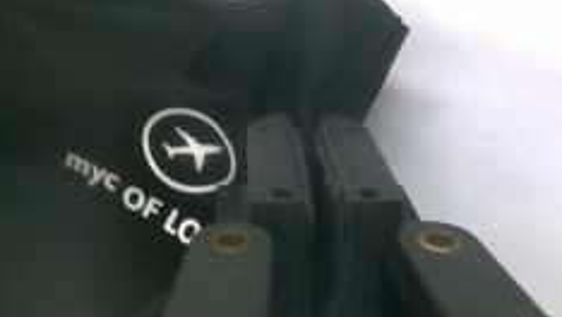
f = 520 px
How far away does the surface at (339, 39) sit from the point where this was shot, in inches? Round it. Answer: approximately 5 in
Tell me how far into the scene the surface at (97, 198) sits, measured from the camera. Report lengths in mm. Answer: approximately 116 mm
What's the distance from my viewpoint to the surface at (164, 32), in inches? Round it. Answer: approximately 6 in
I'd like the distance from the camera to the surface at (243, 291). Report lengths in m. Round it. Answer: approximately 0.06 m
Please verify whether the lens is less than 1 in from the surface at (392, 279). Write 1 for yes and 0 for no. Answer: 0
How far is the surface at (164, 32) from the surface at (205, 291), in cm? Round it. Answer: approximately 10 cm
